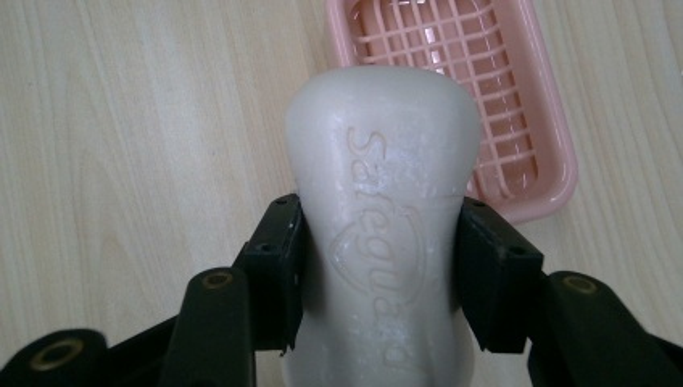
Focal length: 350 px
(1) Find the distance between the pink slotted dish near (492, 97) and the camera.
Solution: About 6.3 inches from the camera.
(2) Estimate how far from the lens the surface at (488, 234) is.
Solution: About 2.9 inches.
(3) I'm trying to figure out if the surface at (659, 74) or the surface at (376, 263) is closer to the camera. Which?
Solution: The surface at (376, 263) is nearer the lens.
(4) In this picture, how far from the camera is the surface at (356, 160)?
Solution: Looks like 2.9 inches.
(5) Depth to the surface at (264, 157), please.
Solution: Close to 6.8 inches.
(6) Give the depth of the surface at (47, 142) relative to the camera.
Solution: It's about 6.7 inches away.
(7) I want to know how far the surface at (240, 45) is from the camera.
Solution: I'd say 6.9 inches.
(8) Let me check the distance from the surface at (488, 234) to the pink slotted dish near (492, 97).
Solution: Close to 4.2 inches.
